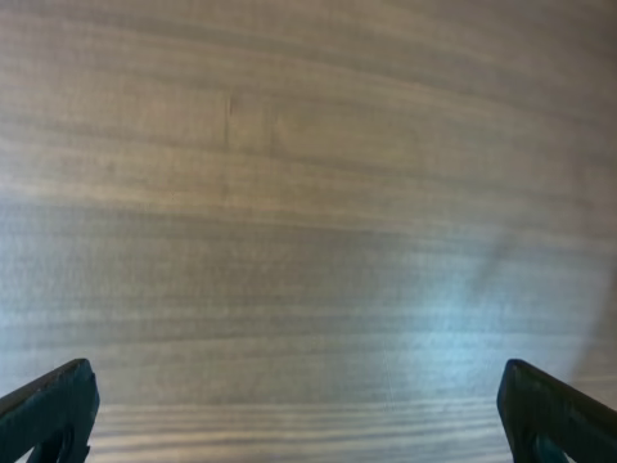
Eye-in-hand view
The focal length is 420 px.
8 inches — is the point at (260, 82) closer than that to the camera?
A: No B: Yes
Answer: A
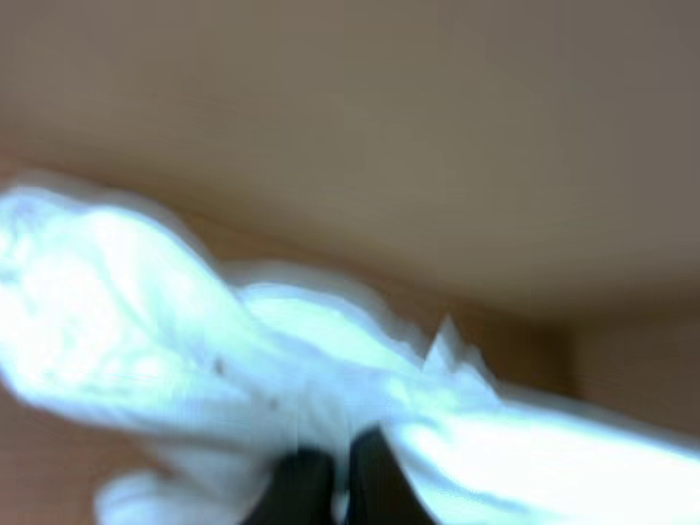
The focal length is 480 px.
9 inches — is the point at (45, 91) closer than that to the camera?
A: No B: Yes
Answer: A
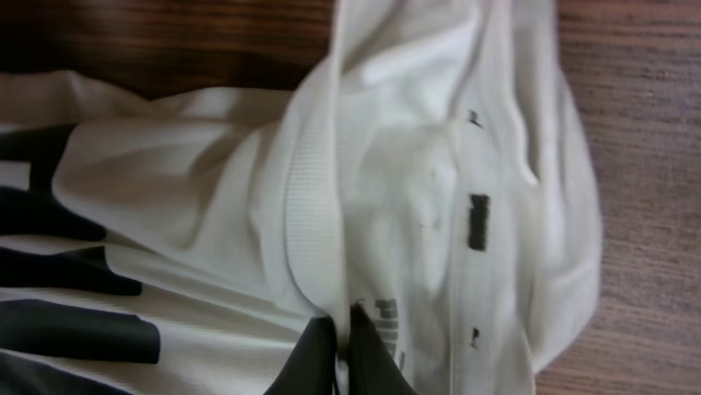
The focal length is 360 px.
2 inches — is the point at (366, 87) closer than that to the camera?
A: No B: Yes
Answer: A
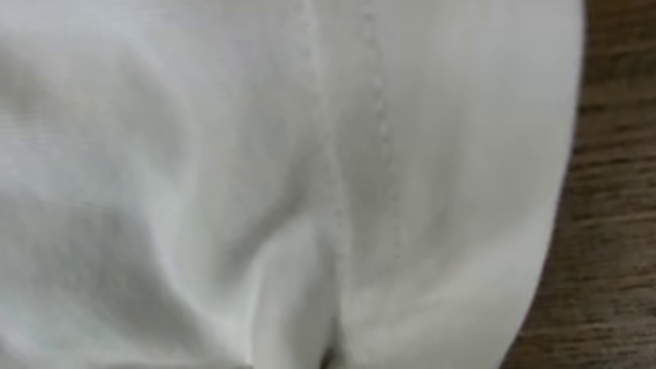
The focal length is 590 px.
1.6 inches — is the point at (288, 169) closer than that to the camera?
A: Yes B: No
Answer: B
